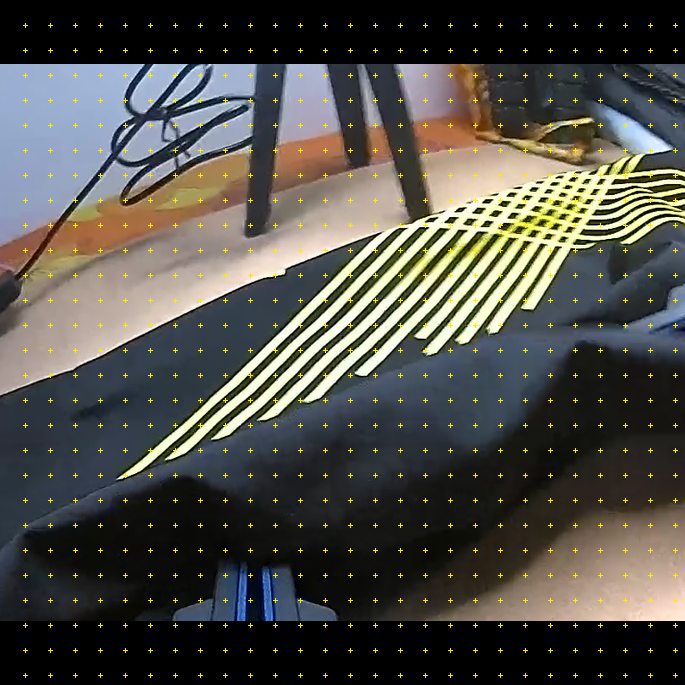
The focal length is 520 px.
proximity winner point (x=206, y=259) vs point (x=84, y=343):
Point (x=84, y=343).
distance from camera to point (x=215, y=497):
9.6 cm.
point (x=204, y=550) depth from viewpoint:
10.1 cm.
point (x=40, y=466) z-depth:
14.6 cm.
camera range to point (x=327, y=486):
10.3 cm.
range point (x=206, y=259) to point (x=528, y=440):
17.5 cm.
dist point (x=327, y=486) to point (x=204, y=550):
3.0 cm.
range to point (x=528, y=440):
12.1 cm.
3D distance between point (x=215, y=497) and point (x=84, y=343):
14.1 cm.
